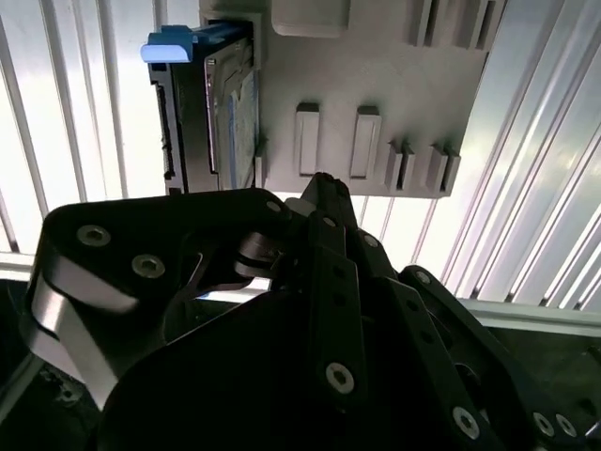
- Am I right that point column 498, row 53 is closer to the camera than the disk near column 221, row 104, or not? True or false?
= False.
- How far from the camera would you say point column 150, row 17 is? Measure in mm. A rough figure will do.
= 266
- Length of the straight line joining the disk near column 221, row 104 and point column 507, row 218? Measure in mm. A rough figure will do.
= 298
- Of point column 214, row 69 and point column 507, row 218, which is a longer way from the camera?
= point column 507, row 218
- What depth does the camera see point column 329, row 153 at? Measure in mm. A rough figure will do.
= 308
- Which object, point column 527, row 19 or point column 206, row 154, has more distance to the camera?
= point column 527, row 19
